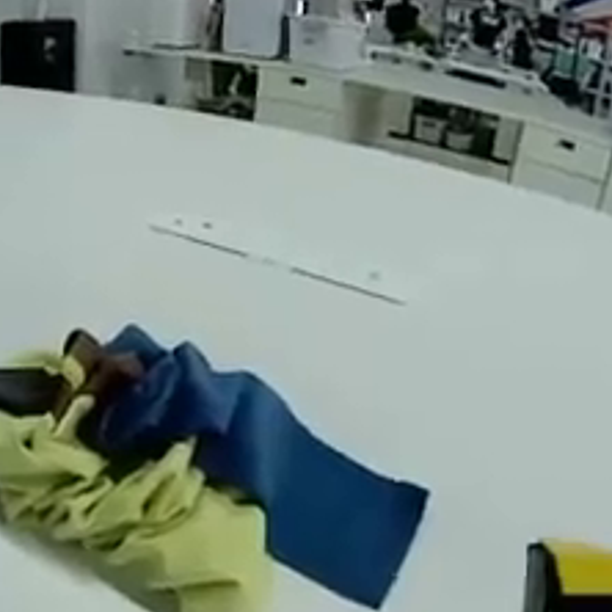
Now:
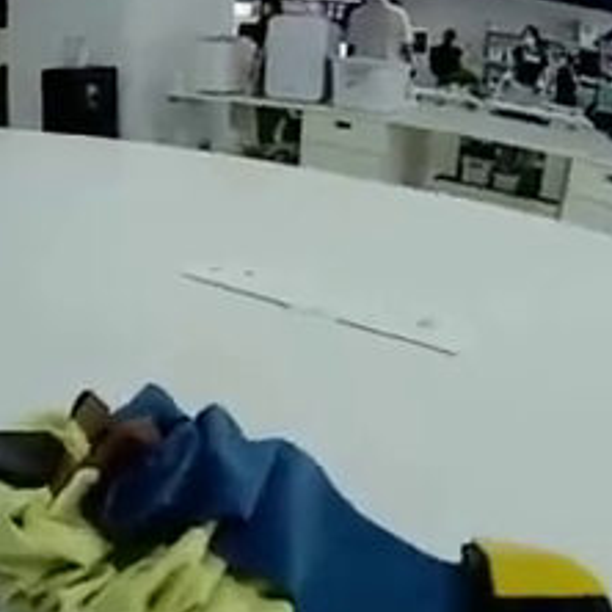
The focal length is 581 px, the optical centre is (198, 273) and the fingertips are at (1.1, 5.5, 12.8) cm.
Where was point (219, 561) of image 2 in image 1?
[199, 472]
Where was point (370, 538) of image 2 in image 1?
[325, 457]
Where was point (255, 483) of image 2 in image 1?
[227, 407]
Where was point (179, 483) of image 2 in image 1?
[163, 408]
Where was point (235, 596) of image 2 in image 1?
[214, 503]
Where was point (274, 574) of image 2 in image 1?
[246, 484]
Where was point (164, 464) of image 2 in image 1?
[148, 392]
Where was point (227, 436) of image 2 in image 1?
[200, 368]
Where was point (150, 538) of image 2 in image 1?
[139, 455]
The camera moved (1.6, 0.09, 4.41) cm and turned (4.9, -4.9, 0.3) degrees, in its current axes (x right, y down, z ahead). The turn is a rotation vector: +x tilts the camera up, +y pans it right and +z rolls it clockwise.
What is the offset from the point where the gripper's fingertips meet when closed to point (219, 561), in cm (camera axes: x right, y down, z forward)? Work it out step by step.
In image 1: (199, 472)
Lens distortion: noticeable, but triangulation still works here
Corrected for the turn = (199, 472) rotated by (-4.9, 4.9, -0.3) degrees = (251, 530)
Disparity in x = 251 − 219 = 32 px
Pixels from centre = 251 − 198 = 53 px
Depth = (focal length × move right − pixels from centre × move ahead) ÷ disparity = (581 × 1.6 − 53 × 4.41) ÷ 32 = (929.6 − 233.73) ÷ 32 = 695.87 ÷ 32 = 21.7 cm
Right of the camera ≈ 0.9 cm
Down from the camera ≈ 11.7 cm
Offset = (right, down, depth) − fingertips = (0.9, 11.7, 21.7) − (1.1, 5.5, 12.8) = (-0.2, 6.2, 8.9) cm
If I closed now, would that point be between the fingertips? no
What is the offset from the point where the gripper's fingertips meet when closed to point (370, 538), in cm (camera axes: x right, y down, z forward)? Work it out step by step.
In image 1: (325, 457)
Lens distortion: too large to triangulate
Estimated depth ≈ 25.9 cm
Right of the camera ≈ 8.6 cm
Down from the camera ≈ 13.2 cm
Offset = (right, down, depth) − fingertips = (8.6, 13.2, 25.9) − (1.1, 5.5, 12.8) = (7.5, 7.7, 13.1) cm
If I closed now, would that point be between the fingertips? no
